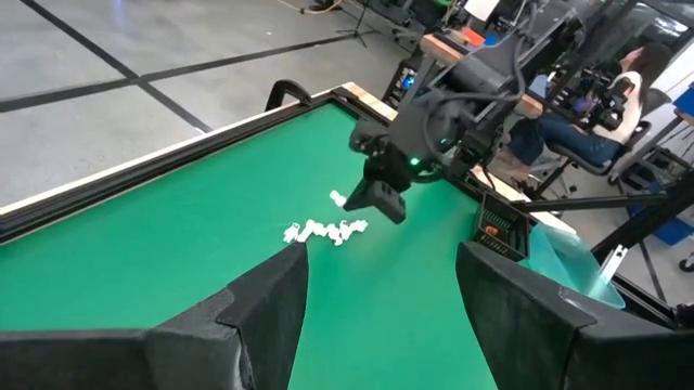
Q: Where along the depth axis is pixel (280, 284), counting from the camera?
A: About 3.0 in.
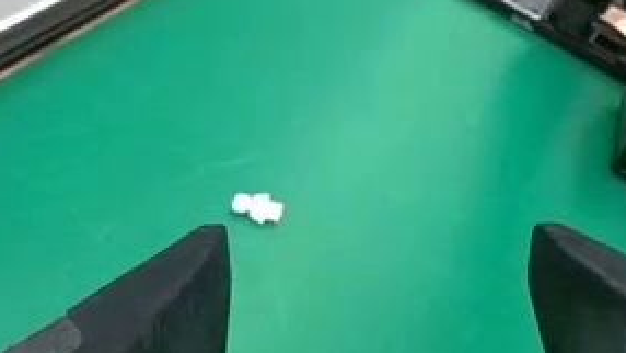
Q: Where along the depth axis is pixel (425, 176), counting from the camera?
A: About 23.4 in.
